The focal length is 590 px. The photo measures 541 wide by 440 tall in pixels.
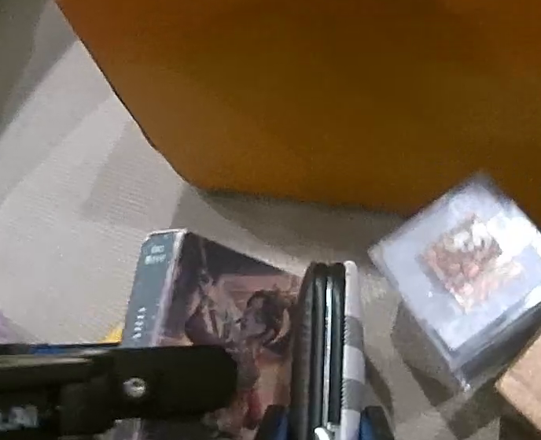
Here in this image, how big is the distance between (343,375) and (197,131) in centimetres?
14.0

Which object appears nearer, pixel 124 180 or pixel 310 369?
pixel 310 369

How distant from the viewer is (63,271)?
0.31 meters

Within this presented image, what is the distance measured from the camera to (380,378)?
21.3 cm

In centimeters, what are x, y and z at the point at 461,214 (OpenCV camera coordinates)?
(6.0, -0.2, 18.1)

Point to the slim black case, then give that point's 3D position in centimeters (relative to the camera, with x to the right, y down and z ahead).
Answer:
(314, 372), at (1.0, 3.5, 13.2)

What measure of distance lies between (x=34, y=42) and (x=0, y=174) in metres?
0.15

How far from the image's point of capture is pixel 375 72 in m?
0.17

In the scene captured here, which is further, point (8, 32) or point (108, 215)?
point (8, 32)

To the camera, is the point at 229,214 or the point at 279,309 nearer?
the point at 279,309

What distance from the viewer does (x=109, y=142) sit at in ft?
1.15

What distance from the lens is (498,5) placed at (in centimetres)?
13.4

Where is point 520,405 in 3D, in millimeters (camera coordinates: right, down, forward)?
(66, 49, 142)

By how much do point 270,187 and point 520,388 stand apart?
0.477ft

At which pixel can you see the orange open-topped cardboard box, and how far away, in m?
(494, 65), 0.151 m

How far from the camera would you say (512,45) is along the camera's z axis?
142 mm

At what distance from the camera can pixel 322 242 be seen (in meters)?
0.25

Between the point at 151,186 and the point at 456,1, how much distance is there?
8.26 inches

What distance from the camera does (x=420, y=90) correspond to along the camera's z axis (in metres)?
0.17
